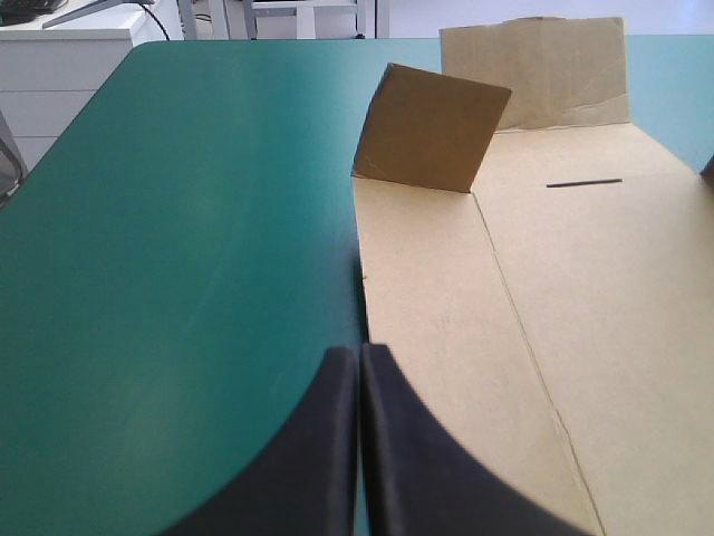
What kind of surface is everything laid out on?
A flat teal-green tabletop

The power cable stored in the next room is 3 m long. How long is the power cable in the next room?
The power cable in the next room is 3 m long.

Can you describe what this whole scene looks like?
A sheet of brown cardboard with creases and upturned flaps lies open across the right side of a teal-green surface. A dark, pointed gripper reaches in from the bottom edge, and some white furniture or equipment shows in the background at the top.

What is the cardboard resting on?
The cardboard is resting on the teal-green surface.

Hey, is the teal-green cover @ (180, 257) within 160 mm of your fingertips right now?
no

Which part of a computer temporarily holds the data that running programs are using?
RAM (main memory)

